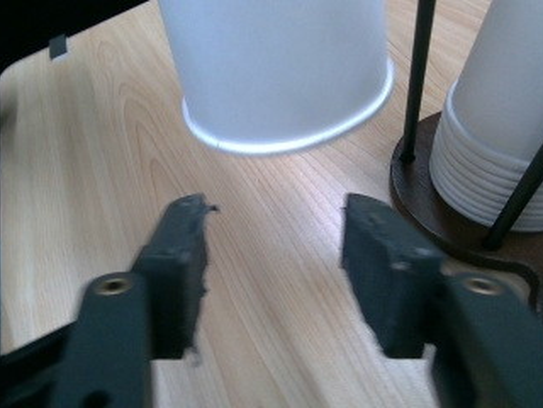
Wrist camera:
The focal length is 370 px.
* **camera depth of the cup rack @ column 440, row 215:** 198 millimetres
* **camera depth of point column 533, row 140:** 144 millimetres
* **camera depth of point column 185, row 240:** 75 millimetres
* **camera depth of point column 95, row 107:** 327 millimetres
